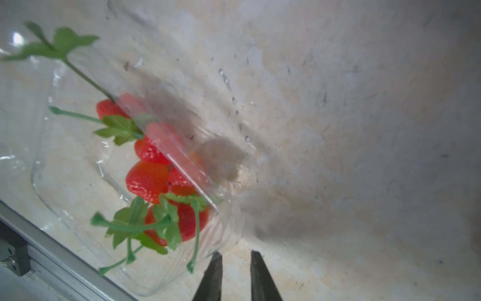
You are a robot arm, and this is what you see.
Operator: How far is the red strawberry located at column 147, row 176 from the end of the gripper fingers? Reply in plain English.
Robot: Distance from the claw tips to the red strawberry located at column 147, row 176 is estimated at 6.3 cm.
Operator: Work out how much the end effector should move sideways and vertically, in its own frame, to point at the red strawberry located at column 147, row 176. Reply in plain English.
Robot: The alignment correction needed for the red strawberry located at column 147, row 176 in the gripper's frame is 4.8 cm to the left and 4.0 cm up.
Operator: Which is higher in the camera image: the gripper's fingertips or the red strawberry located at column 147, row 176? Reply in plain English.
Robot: The red strawberry located at column 147, row 176 is higher in the camera image.
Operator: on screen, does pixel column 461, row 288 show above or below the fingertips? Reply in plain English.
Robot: In the photo, pixel column 461, row 288 is below the fingertips.
